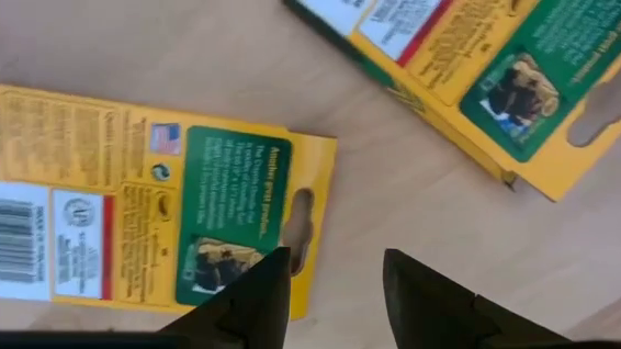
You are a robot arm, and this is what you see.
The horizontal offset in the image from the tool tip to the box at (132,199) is 2.5 inches to the left.
